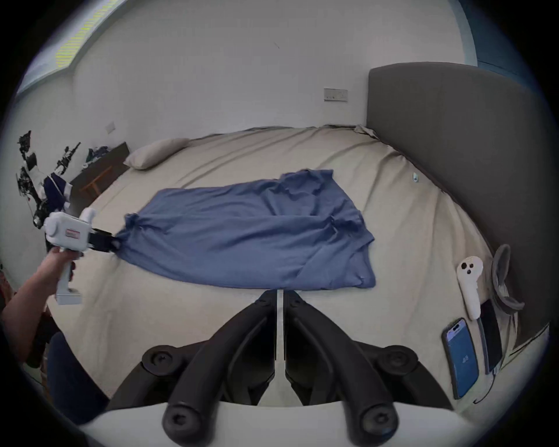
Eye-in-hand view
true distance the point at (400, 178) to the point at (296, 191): 39.3 cm
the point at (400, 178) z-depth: 46.9 cm
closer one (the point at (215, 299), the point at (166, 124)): the point at (215, 299)
